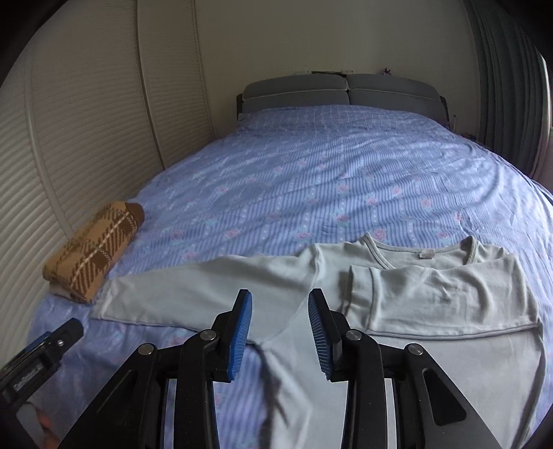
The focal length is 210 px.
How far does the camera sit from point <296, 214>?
31.3cm
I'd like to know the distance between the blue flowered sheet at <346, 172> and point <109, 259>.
49.7cm
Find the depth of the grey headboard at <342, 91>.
135.8cm
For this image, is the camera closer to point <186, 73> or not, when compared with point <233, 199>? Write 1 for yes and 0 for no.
0
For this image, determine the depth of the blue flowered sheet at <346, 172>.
42.1cm
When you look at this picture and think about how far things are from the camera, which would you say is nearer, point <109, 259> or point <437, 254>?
Point <437, 254>
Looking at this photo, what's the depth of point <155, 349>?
6.5cm
